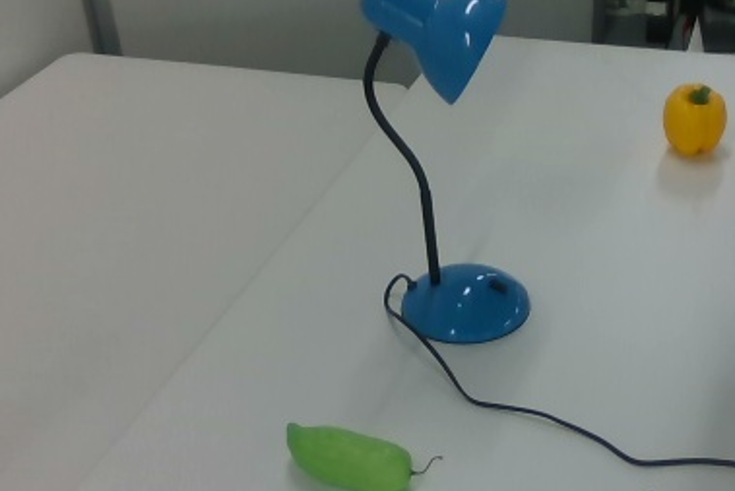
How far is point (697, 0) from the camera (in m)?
1.071
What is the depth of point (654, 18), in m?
0.994
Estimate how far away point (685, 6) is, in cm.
107.9
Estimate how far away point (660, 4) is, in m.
0.986
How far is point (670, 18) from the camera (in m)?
0.995
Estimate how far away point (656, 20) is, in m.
0.994
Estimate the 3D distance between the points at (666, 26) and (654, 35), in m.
0.012
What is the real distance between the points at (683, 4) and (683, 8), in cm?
0.4
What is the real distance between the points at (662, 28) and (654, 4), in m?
0.020
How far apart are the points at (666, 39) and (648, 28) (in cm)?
1.9
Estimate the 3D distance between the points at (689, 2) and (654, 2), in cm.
10.4
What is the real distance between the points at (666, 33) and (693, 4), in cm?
9.3
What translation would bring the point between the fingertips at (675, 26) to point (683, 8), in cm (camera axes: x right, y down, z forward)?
1.3, -2.5, 3.3
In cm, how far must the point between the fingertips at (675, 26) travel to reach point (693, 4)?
4.4
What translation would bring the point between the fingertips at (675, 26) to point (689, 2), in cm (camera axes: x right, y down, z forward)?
1.8, -2.9, 2.8
